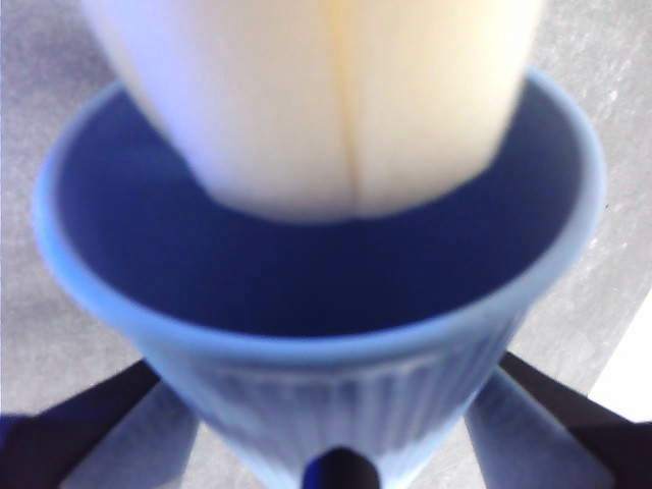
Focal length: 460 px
Tell me how far into the scene the point at column 604, row 133 sits, measured from the camera. Answer in centimetres. Number only. 35
Give me the range from the camera to the point at column 584, row 31. Answer in centimetres. Number only. 27
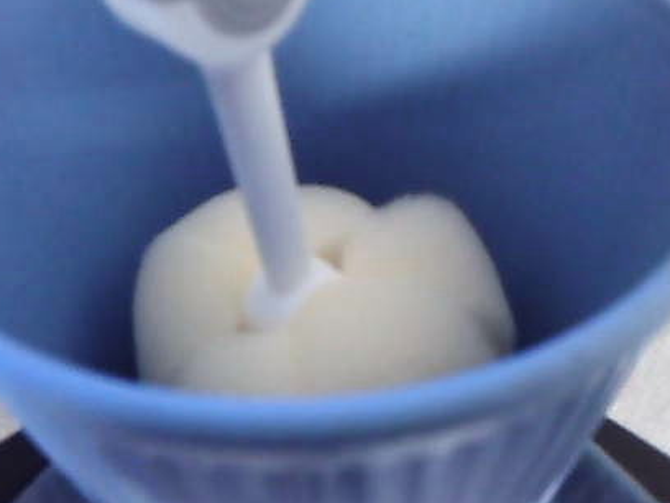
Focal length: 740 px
Tell me how far into the scene the point at column 168, row 235 sits, measured from the camera. Answer in centimetres. Number only. 11
Give me the range from the camera to the point at column 403, row 69. Answer in centimetres. Number only. 11
